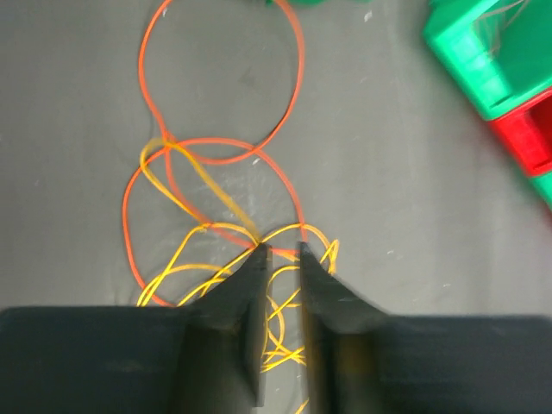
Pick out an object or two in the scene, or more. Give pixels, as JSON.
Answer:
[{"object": "yellow strands", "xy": [216, 259]}]

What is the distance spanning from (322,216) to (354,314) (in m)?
0.205

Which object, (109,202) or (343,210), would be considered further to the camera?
(343,210)

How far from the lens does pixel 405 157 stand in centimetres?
32.2

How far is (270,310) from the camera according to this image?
260 mm

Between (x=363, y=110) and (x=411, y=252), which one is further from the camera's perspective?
(x=411, y=252)

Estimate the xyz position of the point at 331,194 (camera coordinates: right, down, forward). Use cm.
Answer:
(4.2, -1.1, 27.9)

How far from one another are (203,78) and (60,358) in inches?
8.18

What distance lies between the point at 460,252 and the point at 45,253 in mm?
397

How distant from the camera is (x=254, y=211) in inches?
9.56

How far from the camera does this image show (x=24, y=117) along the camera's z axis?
0.169m

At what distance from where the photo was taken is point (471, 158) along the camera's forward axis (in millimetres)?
380

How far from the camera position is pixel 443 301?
0.384 m

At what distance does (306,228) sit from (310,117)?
0.087 m

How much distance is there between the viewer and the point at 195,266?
0.736 ft

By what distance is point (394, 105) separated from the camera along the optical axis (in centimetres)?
30.6

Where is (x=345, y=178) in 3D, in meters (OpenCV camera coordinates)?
(0.055, -0.025, 0.285)

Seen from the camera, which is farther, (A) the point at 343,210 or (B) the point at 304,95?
(A) the point at 343,210
